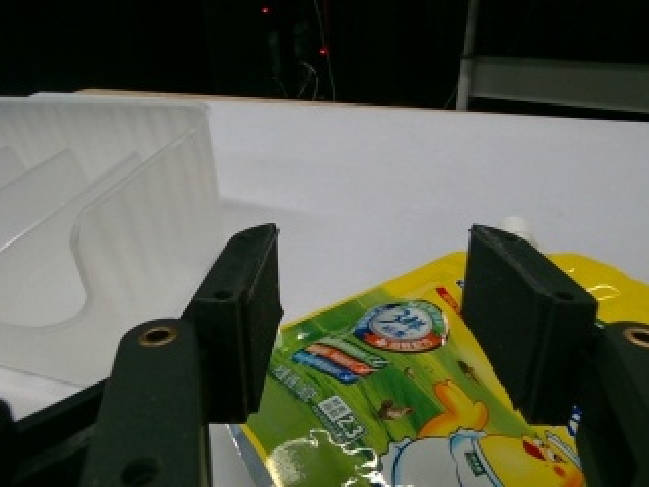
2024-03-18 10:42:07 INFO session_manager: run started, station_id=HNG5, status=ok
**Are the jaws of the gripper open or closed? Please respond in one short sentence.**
The jaws of the gripper are open.

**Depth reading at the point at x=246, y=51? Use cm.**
148.2 centimetres

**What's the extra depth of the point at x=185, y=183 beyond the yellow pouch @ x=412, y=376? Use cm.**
7.1 centimetres

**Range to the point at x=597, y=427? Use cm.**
6.7 centimetres

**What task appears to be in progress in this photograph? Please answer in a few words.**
Grasping a packaged item

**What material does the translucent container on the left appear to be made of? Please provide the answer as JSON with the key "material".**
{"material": "plastic"}

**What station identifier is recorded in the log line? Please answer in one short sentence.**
The recorded station identifier is HNG5.

